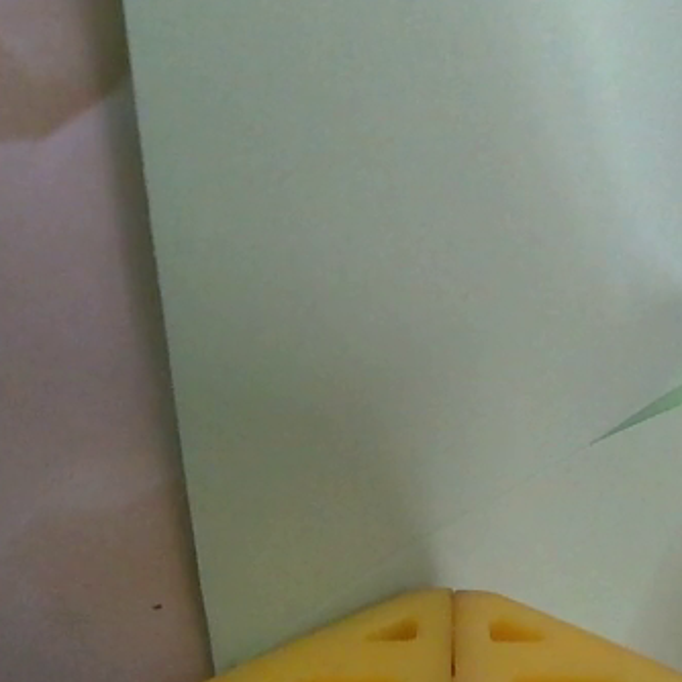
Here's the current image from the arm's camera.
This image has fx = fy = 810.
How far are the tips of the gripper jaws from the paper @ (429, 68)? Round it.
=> The paper @ (429, 68) lies roughly 6 centimetres from the fingertips.
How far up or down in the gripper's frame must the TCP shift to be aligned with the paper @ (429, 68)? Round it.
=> The gripper's vertical error to the paper @ (429, 68), expressed in its own frame, is 6 centimetres up.
